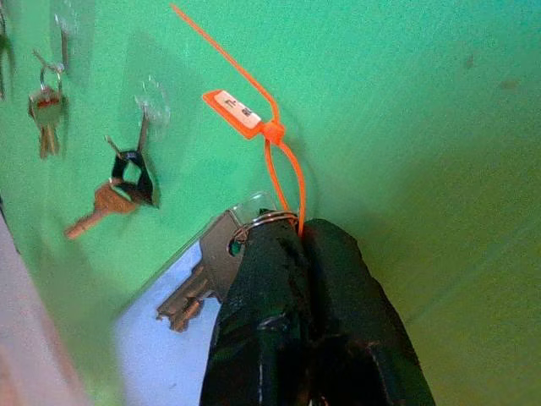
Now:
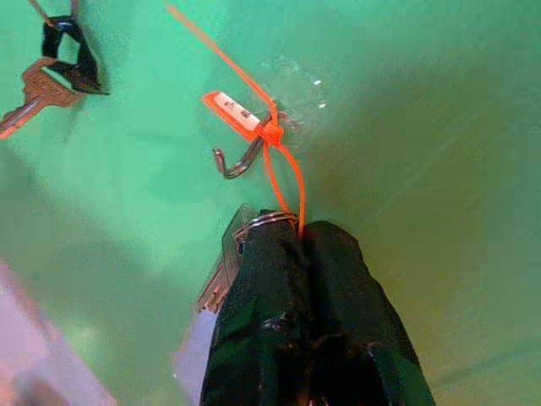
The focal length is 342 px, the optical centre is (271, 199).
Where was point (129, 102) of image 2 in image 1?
[175, 217]
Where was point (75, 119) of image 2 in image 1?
[130, 221]
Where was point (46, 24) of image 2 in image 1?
[117, 156]
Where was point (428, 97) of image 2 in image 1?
[416, 259]
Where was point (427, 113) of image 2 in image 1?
[416, 272]
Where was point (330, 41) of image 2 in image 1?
[334, 202]
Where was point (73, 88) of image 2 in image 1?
[132, 200]
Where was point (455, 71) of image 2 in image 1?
[436, 243]
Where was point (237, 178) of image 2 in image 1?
hidden
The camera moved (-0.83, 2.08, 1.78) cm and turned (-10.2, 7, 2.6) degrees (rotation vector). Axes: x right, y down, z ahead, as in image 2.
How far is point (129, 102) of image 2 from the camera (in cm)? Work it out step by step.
Same point in image 1: (175, 217)
Lens distortion: small
Corrected for the turn = (175, 217) rotated by (10.2, -7, -2.6) degrees = (127, 161)
Disparity in y = 161 - 102 = 59 px
Pixels from centre = 161 - 199 = -38 px
Depth = (focal length × move down - pixels from centre × move ahead) / disparity = (342 × 2.08 - (-38) × 1.78) / 59 = (711.36 - (-67.64)) / 59 = 779 / 59 = 13.2 cm
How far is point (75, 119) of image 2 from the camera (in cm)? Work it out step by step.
Same point in image 1: (130, 221)
Lens distortion: small
Corrected for the turn = (130, 221) rotated by (10.2, -7, -2.6) degrees = (78, 167)
Disparity in y = 167 - 119 = 48 px
Pixels from centre = 167 - 199 = -32 px
Depth = (focal length × move down - pixels from centre × move ahead) / disparity = (342 × 2.08 - (-32) × 1.78) / 48 = (711.36 - (-56.96)) / 48 = 768.32 / 48 = 16.0 cm
